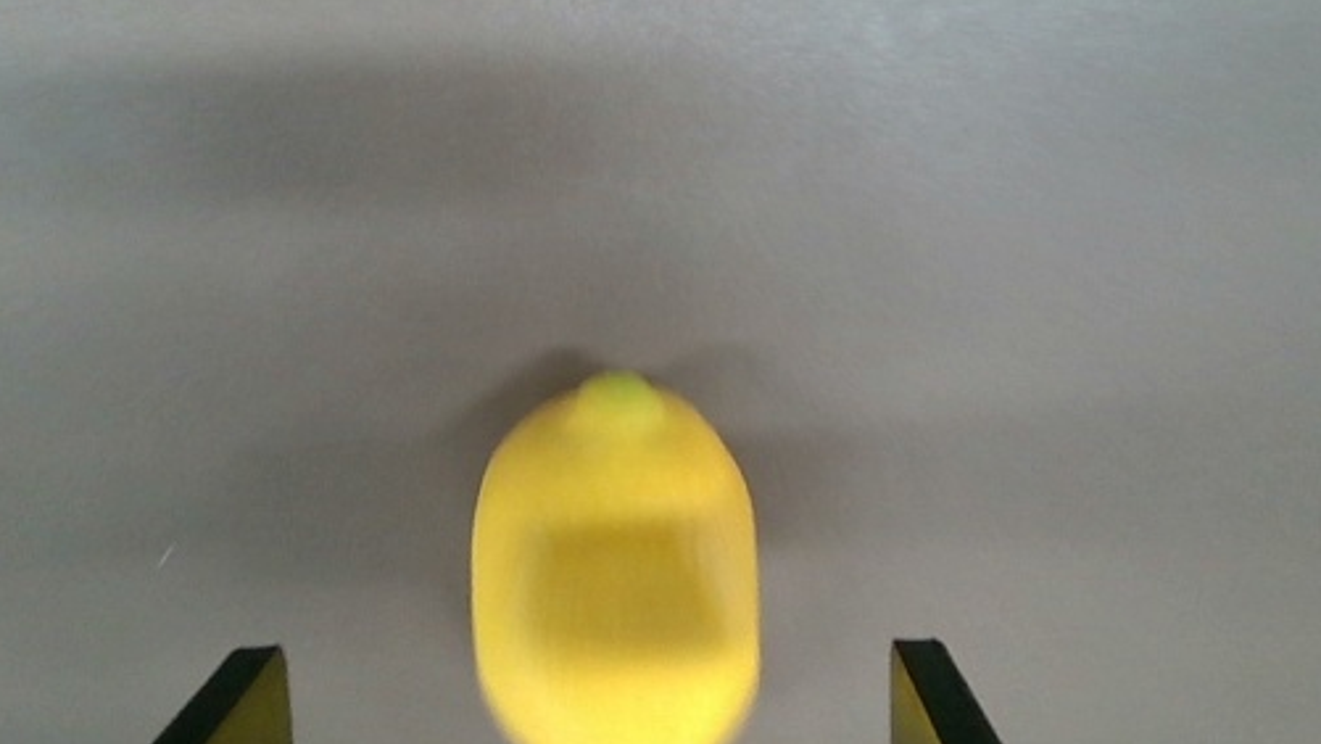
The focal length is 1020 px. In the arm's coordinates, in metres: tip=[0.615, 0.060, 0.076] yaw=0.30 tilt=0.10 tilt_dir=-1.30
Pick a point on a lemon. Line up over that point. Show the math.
Lemon: at (613, 555)
Where the gripper would land: (599, 573)
Offset right in the image ~ 0.003 m
Offset up in the image ~ 0.003 m
Image right, in the arm's axes = (cos(yaw), sin(yaw)) = (cos(0.30), sin(0.30)) = (0.955, 0.296)
Image up, in the arm's axes = (-sin(yaw), cos(yaw)) = (-0.296, 0.955)
Move = offset right * image right + offset up * image up = 0.003 * (0.955, 0.296) + 0.003 * (-0.296, 0.955) = (0.002, 0.004) m
New position = tip + move = (0.615, 0.060) + (0.002, 0.004) = (0.617, 0.064) m
Length of the move = sqrt(0.002**2 + 0.004**2) = 0.004 m
Lined up to begin with (within 0.02 m)? 0.004 < 0.02, so yes
